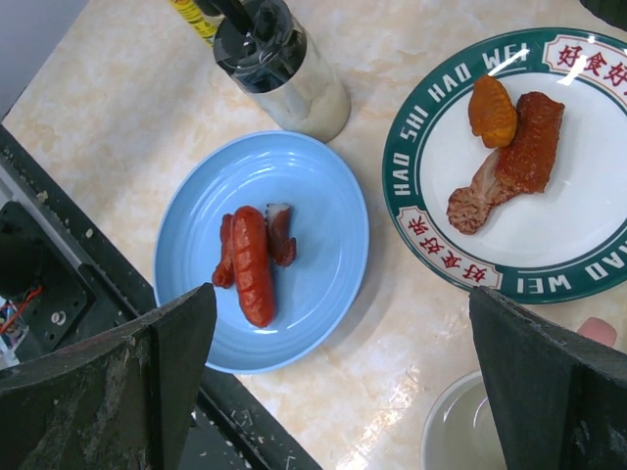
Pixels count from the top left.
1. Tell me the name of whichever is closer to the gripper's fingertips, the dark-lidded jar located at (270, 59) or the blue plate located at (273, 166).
the dark-lidded jar
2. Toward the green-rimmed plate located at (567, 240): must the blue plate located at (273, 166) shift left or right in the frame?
right
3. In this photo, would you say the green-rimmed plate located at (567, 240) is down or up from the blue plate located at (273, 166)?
down
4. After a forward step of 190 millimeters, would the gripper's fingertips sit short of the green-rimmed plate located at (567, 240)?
nope
